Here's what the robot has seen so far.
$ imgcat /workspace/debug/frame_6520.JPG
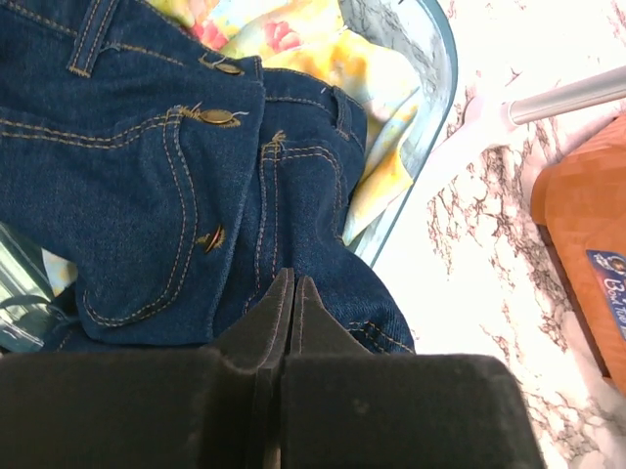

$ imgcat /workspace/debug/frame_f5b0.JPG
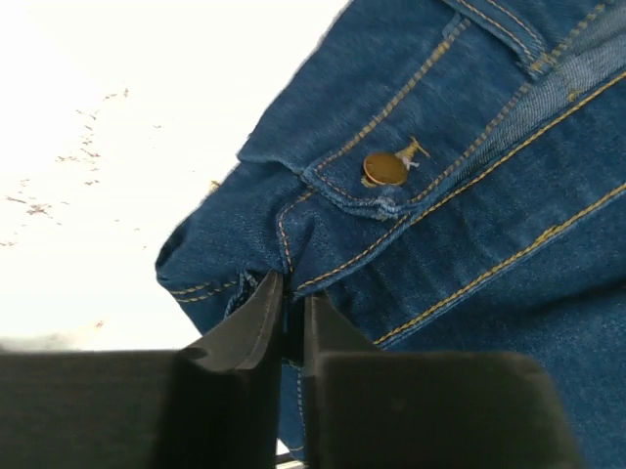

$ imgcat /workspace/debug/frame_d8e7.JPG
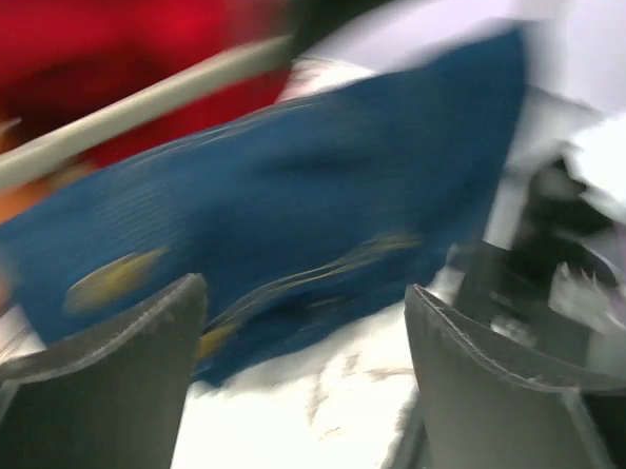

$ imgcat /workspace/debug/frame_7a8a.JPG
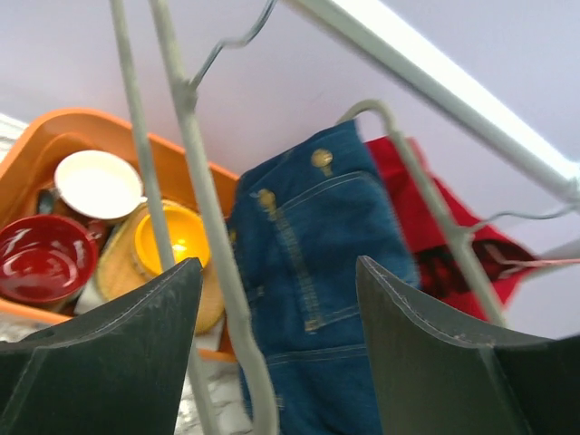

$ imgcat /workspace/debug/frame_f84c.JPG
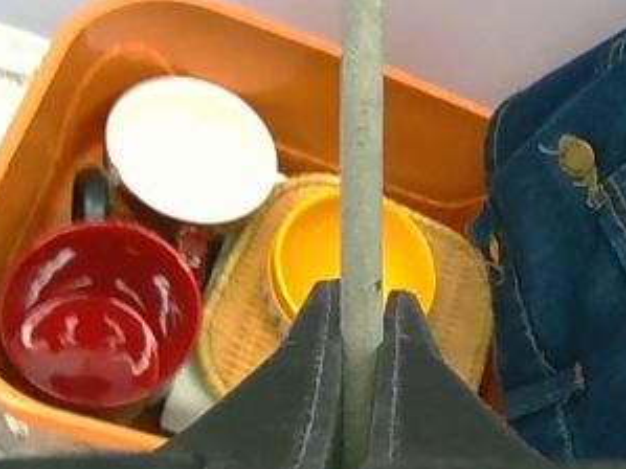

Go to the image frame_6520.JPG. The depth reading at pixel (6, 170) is 20 cm.
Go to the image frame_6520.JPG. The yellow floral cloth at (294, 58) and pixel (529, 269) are 35 cm apart.
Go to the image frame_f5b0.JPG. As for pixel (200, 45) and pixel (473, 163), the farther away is pixel (200, 45).
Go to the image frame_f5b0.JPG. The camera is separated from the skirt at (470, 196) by 16 cm.
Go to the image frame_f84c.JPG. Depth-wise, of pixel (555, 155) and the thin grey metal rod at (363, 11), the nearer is the thin grey metal rod at (363, 11).
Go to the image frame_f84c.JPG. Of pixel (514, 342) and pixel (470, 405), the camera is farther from pixel (514, 342).
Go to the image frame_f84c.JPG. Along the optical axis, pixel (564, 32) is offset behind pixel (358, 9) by 45 cm.
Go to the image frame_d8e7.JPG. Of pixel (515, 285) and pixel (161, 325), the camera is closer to pixel (161, 325).
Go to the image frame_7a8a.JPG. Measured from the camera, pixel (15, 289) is 39 cm away.
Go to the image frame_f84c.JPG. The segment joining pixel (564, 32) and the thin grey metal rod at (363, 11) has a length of 50 cm.
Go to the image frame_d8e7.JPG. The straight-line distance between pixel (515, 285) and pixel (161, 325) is 42 cm.
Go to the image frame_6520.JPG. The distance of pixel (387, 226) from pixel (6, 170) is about 24 cm.
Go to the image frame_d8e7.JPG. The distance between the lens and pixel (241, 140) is 22 cm.
